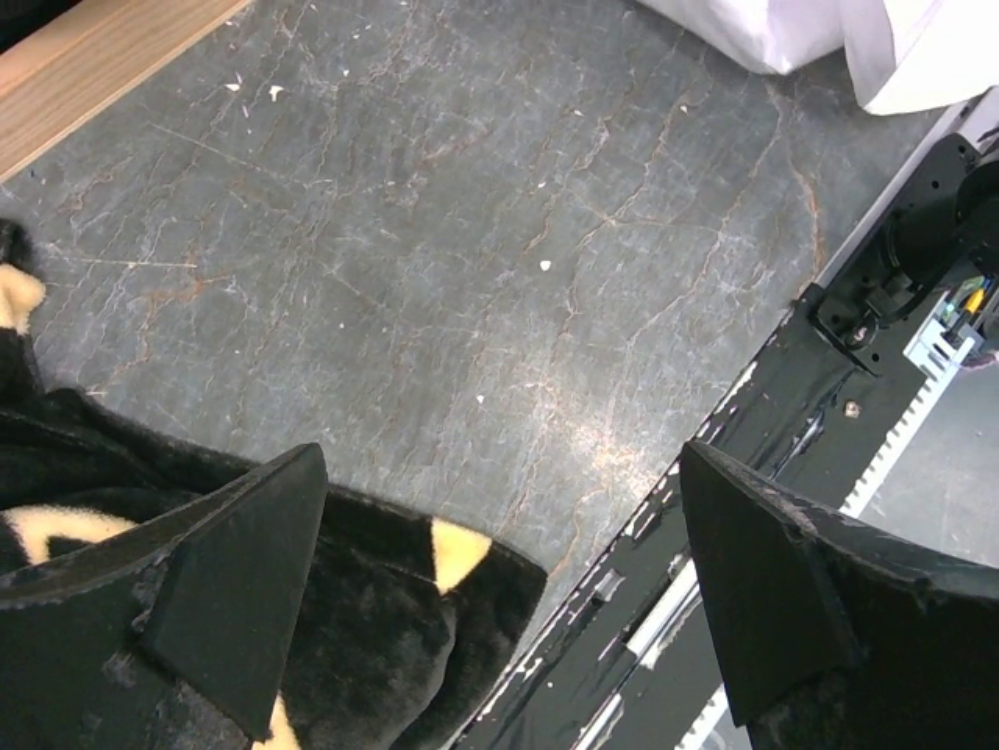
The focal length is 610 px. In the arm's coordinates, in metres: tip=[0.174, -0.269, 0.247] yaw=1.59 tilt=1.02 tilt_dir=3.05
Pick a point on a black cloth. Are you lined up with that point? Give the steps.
Black cloth: at (359, 625)
Spot straight below the gripper: (441, 455)
Error right in the picture ≈ -0.044 m
Error up in the picture ≈ -0.084 m
Picture right, in the arm's axes = (cos(yaw), sin(yaw)) = (cos(1.59), sin(1.59)) = (-0.019, 1.000)
Picture up, in the arm's axes = (-sin(yaw), cos(yaw)) = (-1.000, -0.019)
Move = error right × picture right + error up × picture up = -0.044 × (-0.019, 1.000) + (-0.084) × (-1.000, -0.019) = (0.085, -0.042) m
Target = tip + move = (0.174, -0.269) + (0.085, -0.042) = (0.259, -0.311) m
Distance to move = √(0.085² + (-0.042)²) = 0.095 m
Lined up (within 0.02 m)? 0.095 ≥ 0.02, so no
